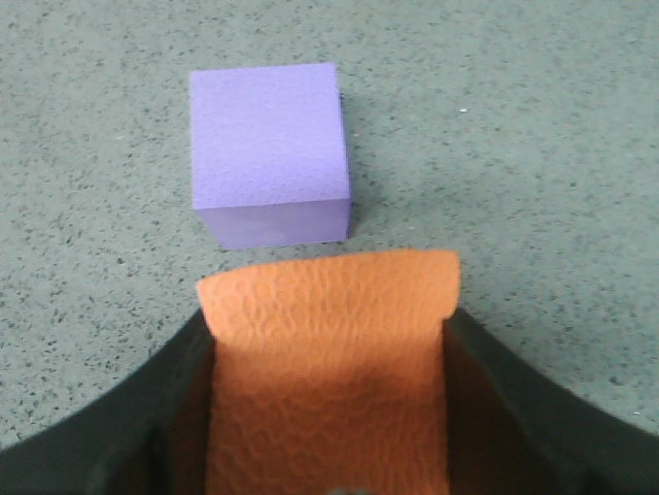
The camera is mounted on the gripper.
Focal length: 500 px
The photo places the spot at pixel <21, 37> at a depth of 11 in.
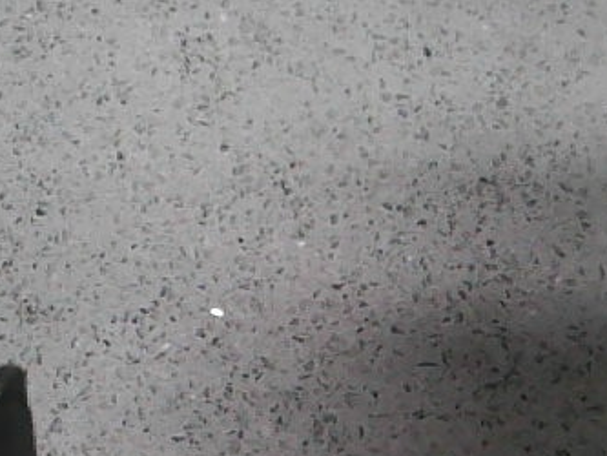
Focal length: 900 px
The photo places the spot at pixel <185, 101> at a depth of 11 in.
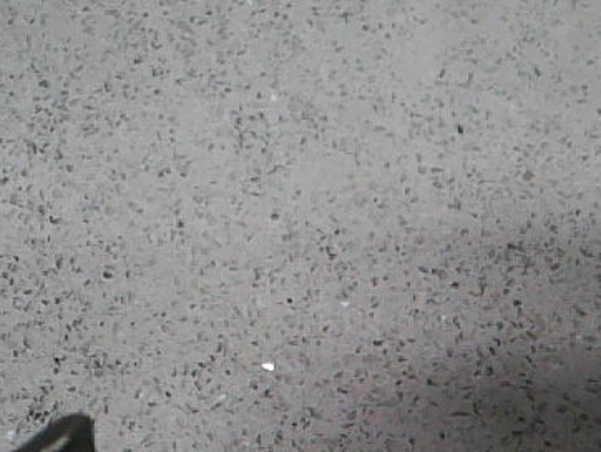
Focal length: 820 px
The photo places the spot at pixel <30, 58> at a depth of 11 in.
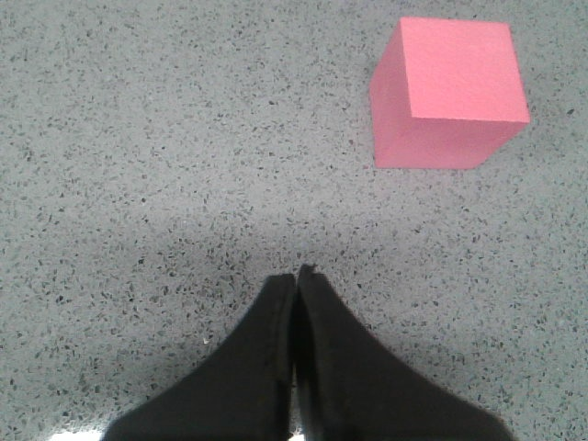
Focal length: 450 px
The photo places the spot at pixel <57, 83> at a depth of 10 in.
